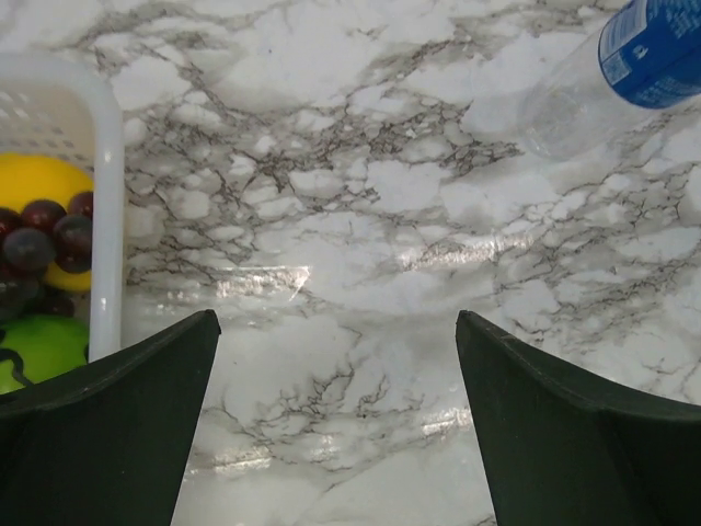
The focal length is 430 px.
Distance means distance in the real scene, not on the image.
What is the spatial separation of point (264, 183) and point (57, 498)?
0.270 m

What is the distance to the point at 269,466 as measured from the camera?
0.303 meters

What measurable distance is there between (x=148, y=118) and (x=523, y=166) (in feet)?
0.948

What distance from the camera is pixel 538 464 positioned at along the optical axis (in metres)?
0.089

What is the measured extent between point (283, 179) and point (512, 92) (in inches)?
7.75

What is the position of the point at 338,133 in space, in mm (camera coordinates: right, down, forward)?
(-11, -103, 327)

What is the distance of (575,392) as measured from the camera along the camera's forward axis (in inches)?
3.13

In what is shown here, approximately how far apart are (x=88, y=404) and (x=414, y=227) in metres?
0.273

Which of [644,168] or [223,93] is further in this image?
[644,168]

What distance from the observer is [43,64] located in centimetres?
20.9

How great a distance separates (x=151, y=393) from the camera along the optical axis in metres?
0.101

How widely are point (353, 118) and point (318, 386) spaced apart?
203 mm

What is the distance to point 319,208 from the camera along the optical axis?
321 mm

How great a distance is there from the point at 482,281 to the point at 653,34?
0.179m

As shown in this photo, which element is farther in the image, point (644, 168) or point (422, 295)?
point (644, 168)

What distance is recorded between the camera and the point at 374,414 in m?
0.313

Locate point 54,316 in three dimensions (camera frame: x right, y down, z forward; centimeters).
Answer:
(-17.3, 2.8, 24.6)

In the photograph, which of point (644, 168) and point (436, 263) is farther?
point (644, 168)

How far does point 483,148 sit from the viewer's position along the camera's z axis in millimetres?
337

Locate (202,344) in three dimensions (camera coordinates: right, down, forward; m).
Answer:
(-0.048, 0.024, 0.135)

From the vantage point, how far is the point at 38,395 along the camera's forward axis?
0.257 feet
